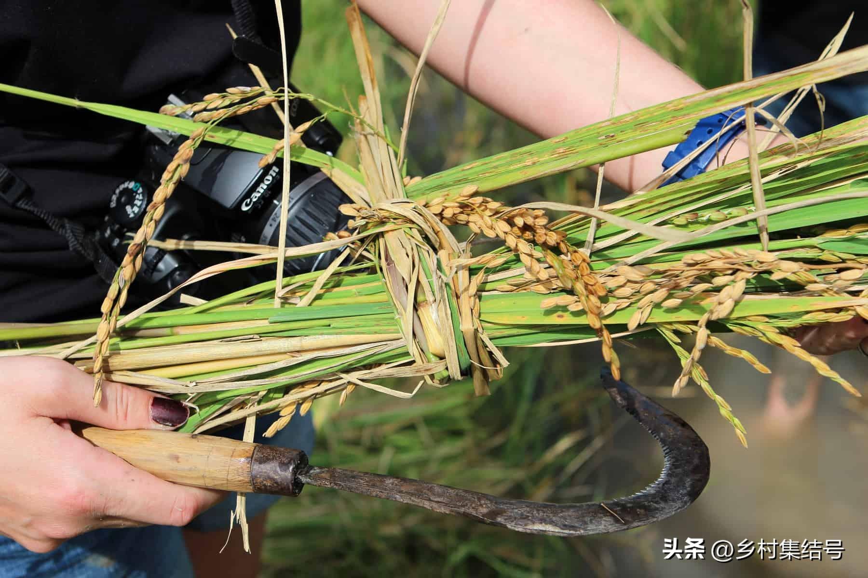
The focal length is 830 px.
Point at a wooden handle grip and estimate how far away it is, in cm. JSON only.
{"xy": [205, 459], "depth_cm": 41.8}
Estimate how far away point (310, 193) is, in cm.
46.0
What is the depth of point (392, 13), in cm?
48.9
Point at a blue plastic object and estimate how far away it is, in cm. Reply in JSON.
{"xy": [703, 137], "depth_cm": 42.1}
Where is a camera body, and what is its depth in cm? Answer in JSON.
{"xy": [225, 206], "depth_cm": 46.6}
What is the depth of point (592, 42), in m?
0.475
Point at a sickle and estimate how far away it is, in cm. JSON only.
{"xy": [427, 495], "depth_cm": 39.6}
